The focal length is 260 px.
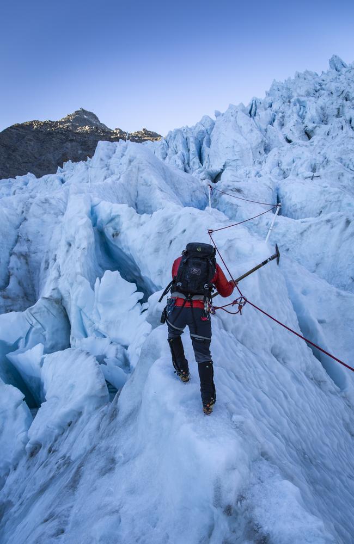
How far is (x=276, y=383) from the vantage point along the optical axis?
3.33 m

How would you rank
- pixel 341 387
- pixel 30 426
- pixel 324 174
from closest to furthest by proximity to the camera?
pixel 30 426 → pixel 341 387 → pixel 324 174

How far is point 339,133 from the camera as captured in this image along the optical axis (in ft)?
62.3

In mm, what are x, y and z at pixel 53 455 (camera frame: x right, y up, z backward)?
(-1442, -2142, -3057)

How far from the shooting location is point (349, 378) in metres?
4.89

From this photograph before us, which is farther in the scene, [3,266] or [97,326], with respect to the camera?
[3,266]

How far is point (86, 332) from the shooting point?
642 centimetres

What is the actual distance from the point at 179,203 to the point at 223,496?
31.7ft

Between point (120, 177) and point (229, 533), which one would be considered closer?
point (229, 533)

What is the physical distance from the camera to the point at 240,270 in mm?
4586

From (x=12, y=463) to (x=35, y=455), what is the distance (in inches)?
18.1

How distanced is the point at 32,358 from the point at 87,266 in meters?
2.59

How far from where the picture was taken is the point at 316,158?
17484mm

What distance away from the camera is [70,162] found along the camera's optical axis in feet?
85.0

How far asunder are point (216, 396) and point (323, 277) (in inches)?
345

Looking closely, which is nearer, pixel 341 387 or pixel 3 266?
pixel 341 387

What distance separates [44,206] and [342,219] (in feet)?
35.6

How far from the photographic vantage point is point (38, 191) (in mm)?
18547

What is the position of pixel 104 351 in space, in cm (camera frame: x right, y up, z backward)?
(-144, -157, -518)

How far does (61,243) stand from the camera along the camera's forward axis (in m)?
7.88

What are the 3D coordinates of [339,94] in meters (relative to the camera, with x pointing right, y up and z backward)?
(14.89, 16.28, -23.95)

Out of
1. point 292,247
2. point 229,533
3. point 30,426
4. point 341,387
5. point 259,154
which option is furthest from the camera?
point 259,154

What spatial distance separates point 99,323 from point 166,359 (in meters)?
3.68
